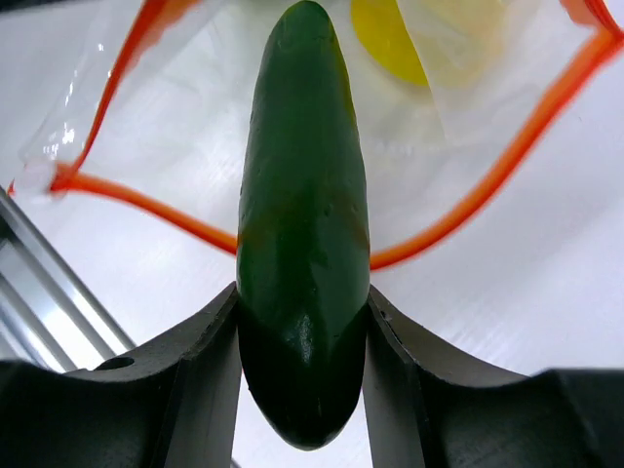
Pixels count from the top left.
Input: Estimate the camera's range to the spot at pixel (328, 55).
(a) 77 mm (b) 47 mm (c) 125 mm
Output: c
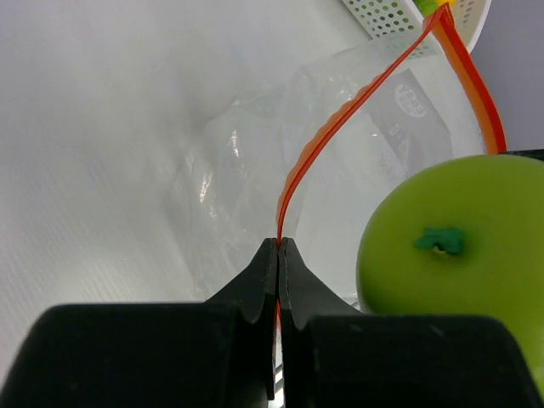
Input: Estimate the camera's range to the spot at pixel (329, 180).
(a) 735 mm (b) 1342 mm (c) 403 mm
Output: c
